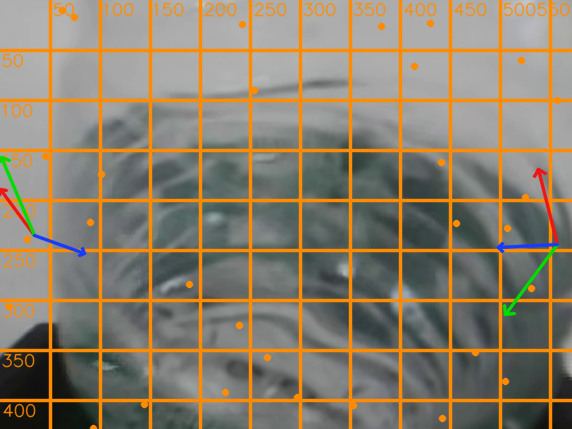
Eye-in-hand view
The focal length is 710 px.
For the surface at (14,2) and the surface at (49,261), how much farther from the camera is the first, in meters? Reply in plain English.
The surface at (14,2) is farther by 0.093 metres.

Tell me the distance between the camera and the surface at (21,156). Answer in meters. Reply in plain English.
Maybe 0.215 metres.

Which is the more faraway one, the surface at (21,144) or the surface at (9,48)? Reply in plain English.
The surface at (9,48), it's more distant.

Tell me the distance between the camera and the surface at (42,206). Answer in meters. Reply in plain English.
Depth: 0.202 metres.

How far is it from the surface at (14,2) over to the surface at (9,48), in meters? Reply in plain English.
Estimated: 0.036 metres.

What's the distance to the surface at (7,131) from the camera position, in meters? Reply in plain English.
It's about 0.222 metres away.

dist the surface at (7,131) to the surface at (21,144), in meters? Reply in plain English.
Looks like 0.008 metres.

